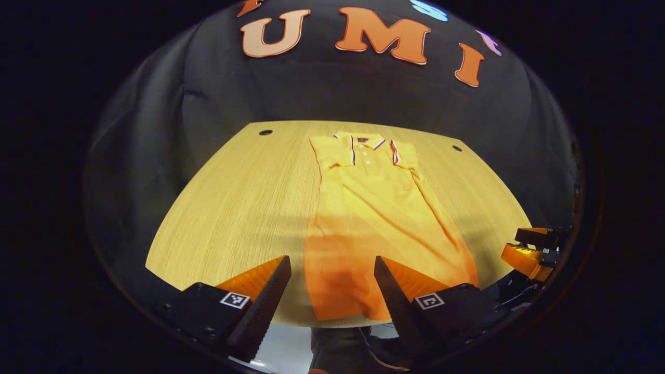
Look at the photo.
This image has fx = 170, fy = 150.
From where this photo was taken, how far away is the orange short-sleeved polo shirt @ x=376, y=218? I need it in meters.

roughly 0.282m

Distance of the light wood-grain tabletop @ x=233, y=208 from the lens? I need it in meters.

roughly 0.296m

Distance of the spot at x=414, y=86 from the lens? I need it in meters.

roughly 0.507m

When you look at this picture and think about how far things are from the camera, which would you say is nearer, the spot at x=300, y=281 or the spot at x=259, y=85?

the spot at x=300, y=281

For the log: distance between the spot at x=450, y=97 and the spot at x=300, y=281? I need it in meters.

roughly 0.931m

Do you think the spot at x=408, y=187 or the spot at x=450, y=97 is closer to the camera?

the spot at x=408, y=187

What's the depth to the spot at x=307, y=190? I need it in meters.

roughly 0.343m

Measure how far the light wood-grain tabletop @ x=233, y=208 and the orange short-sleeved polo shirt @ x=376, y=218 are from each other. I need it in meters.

roughly 0.282m

